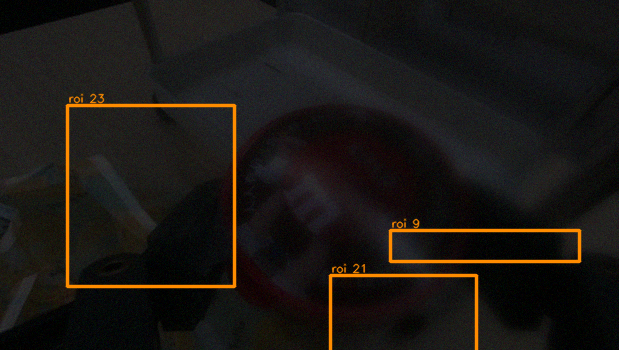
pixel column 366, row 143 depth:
0.091m
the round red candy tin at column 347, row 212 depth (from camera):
0.079m
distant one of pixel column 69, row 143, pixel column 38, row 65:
pixel column 38, row 65
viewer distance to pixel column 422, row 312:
0.195m
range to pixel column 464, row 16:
1.973m
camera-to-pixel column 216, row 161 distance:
0.323m
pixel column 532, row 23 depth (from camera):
1.188m
